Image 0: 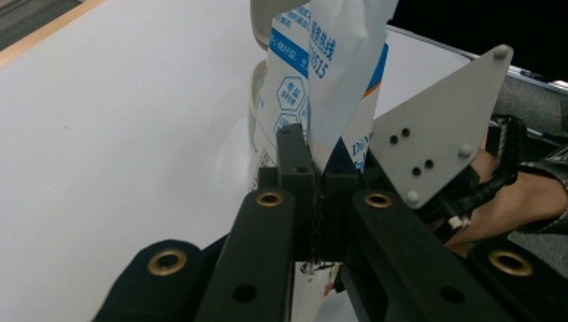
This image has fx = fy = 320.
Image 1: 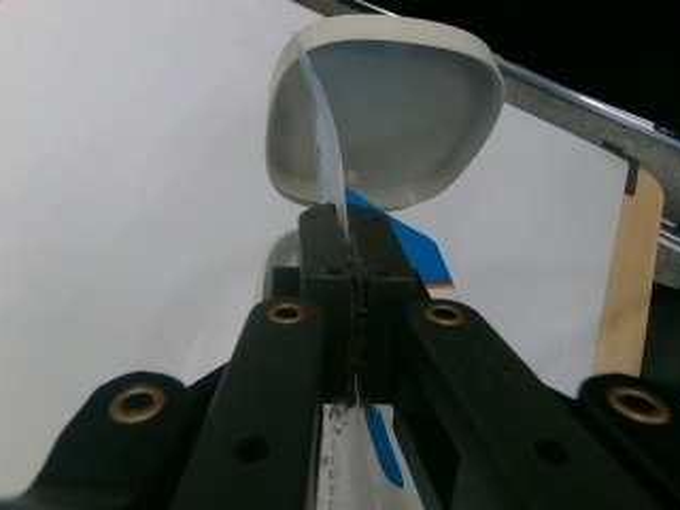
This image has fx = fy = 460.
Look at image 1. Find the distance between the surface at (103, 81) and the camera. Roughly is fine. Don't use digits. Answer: Thirty-three centimetres.
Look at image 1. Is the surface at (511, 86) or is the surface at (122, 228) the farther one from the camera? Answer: The surface at (511, 86).
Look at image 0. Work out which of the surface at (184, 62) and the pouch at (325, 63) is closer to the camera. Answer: The pouch at (325, 63).
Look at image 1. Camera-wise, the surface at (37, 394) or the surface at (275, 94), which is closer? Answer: The surface at (275, 94).
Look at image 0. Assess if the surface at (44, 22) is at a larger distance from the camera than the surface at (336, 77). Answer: Yep.
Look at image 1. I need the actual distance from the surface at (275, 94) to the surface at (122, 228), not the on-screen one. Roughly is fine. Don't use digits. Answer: Eighteen centimetres.
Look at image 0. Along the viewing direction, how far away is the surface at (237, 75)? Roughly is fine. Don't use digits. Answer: Thirty-nine centimetres.
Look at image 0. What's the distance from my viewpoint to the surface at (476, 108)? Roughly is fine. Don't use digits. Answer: Fifteen centimetres.
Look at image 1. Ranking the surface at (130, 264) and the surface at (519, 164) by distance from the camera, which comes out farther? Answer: The surface at (519, 164).
